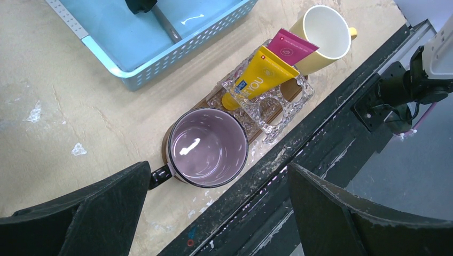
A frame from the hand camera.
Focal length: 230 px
- Please find the distance between the purple mug at (207, 145) and the gripper's fingertips. I need it in centimeters.
- Around 18.3 cm
- The yellow toothpaste tube at (268, 72): how far in front of the fingers, along the direction the hand points (centimeters)?
- Around 12.2 cm
- How far are the fingers' ends from the pink toothpaste at (290, 47) (centimeters)?
- Around 16.3 cm
- Tool tip moves 60 cm along its heading. Still short of the yellow mug at (321, 28) afterwards? (Y/N)
- N
- So if I just push forward from here, do I pass within 2.2 cm of the yellow toothpaste tube at (268, 72)? (Y/N)
- N
- left shift needed to align gripper with the yellow mug at (321, 28)? (Y/N)
- N
